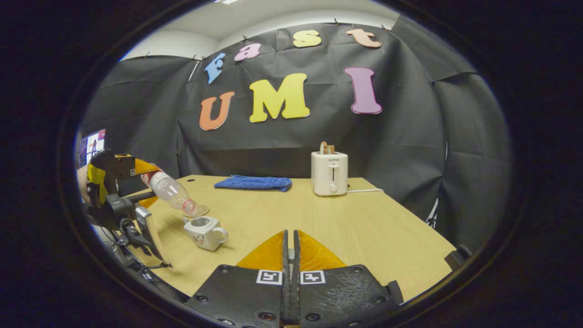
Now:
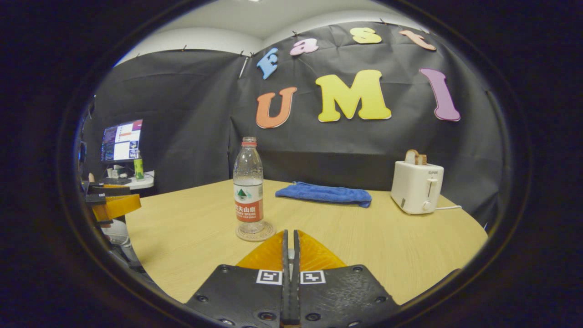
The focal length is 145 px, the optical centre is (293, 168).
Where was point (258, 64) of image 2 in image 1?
[206, 68]
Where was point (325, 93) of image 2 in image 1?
[256, 96]
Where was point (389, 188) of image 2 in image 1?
[309, 176]
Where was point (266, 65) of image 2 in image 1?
[212, 70]
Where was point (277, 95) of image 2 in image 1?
[217, 100]
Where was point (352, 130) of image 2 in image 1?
[276, 128]
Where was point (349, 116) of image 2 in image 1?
[274, 116]
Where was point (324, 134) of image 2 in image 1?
[253, 132]
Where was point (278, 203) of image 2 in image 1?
[215, 194]
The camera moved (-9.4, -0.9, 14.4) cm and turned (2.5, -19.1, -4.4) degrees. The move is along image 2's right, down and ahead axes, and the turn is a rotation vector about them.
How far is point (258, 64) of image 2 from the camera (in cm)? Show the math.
Same point in image 1: (206, 68)
Lens distortion: too large to triangulate
Depth ≈ 93.5 cm
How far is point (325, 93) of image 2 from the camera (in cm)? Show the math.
Same point in image 1: (256, 96)
Lens distortion: too large to triangulate
Depth ≈ 65.8 cm
